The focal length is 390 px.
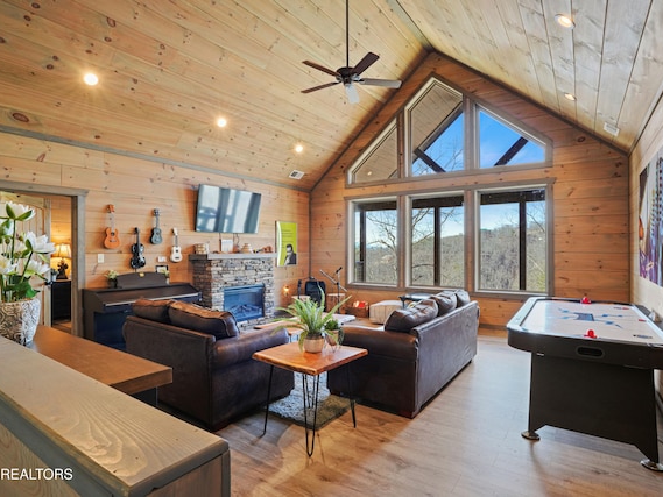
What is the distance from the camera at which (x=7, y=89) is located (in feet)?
13.7

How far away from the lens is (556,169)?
6011 millimetres

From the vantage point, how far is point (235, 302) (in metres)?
6.96

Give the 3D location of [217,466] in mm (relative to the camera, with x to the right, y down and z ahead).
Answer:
(-180, 344, 616)

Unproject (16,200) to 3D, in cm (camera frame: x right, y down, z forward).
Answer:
(-529, -80, 664)

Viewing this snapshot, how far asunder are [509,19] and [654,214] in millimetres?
2216

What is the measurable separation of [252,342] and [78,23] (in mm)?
3541

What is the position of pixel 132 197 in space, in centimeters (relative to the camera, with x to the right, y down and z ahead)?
(-289, -74, 570)

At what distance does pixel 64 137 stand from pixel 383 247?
5.49 m

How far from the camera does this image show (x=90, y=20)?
3856 mm

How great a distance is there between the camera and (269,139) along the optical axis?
670 cm

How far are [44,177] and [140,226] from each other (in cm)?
131

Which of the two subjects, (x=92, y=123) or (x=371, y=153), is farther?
(x=371, y=153)

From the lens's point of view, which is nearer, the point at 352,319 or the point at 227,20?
the point at 227,20

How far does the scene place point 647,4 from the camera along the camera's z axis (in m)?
2.10

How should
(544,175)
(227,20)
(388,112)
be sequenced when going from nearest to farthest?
(227,20), (544,175), (388,112)

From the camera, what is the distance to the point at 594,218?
572 cm

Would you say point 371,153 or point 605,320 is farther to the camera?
point 371,153

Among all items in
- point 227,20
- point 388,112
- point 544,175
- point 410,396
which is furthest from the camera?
point 388,112

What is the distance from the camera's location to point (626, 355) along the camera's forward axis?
7.38 feet

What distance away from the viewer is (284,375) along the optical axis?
3.54m

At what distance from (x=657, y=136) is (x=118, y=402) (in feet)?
14.2

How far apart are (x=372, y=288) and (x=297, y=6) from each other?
5.02m
